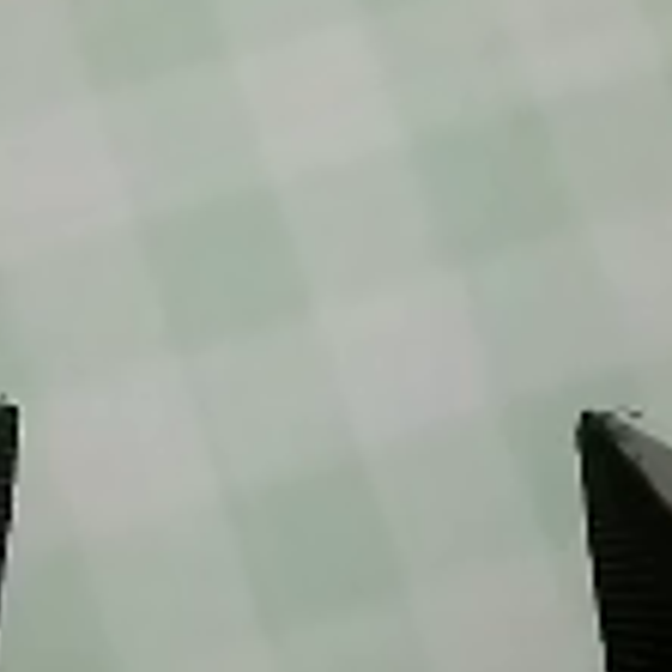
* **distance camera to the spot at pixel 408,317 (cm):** 38.9
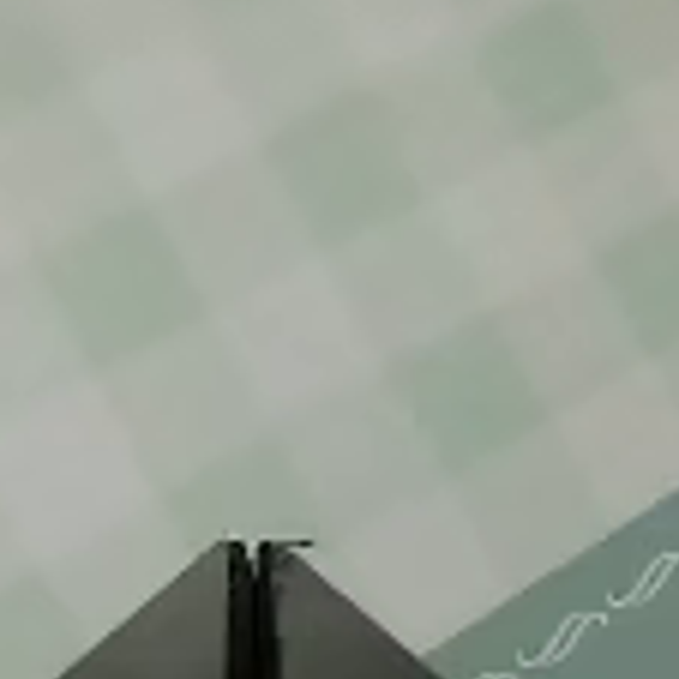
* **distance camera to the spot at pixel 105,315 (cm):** 39.5
